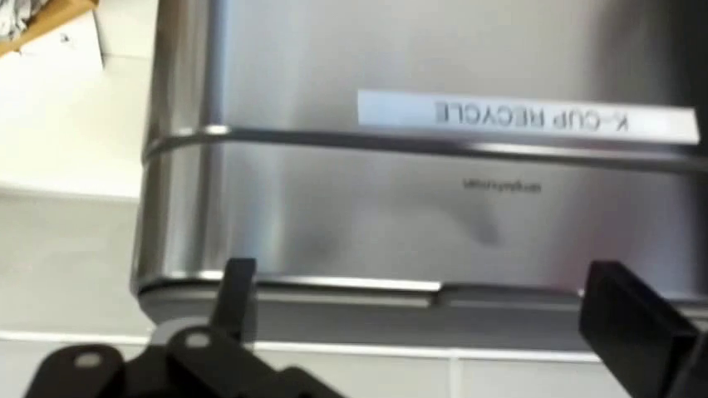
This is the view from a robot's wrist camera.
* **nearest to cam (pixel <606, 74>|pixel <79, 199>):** pixel <606, 74>
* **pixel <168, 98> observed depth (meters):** 0.204
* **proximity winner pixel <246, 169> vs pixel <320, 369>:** pixel <246, 169>
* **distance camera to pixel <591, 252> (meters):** 0.203
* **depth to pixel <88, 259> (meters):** 0.403
